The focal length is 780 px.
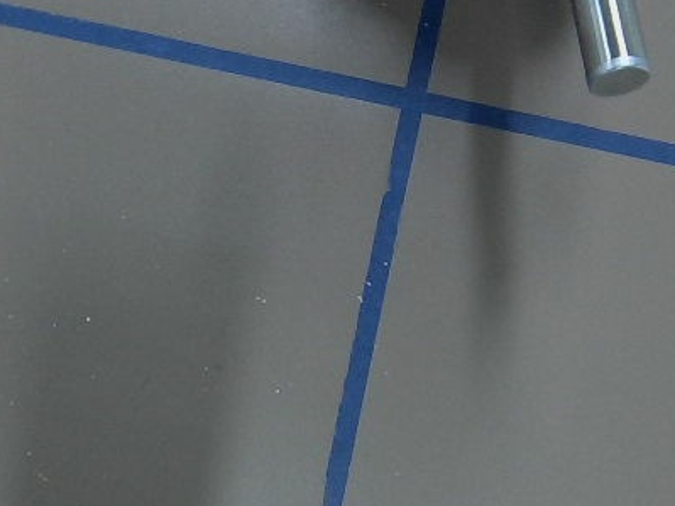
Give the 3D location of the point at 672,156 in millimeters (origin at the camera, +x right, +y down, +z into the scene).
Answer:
(158, -45, 370)

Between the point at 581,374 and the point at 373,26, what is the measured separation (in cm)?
18.9

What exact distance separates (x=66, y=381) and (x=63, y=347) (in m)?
0.01

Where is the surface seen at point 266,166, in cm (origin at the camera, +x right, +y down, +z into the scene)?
(-3.3, -4.0, 36.3)

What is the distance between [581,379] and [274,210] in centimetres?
16.2

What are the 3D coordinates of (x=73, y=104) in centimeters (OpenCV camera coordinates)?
(-12.2, -6.9, 36.2)

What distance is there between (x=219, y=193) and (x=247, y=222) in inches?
0.74

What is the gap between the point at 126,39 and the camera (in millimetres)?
364

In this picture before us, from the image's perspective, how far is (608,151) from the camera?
370mm

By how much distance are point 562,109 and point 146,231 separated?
20.2 centimetres

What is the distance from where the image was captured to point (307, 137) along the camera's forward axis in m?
0.36

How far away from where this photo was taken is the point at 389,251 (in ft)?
1.19

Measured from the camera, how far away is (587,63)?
0.25 metres

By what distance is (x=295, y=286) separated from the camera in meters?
0.36

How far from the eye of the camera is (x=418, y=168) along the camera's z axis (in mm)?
366

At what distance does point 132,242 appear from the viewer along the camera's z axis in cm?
35.8

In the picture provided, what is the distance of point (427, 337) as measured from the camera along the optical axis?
1.182ft

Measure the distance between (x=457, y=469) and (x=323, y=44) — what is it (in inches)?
8.12
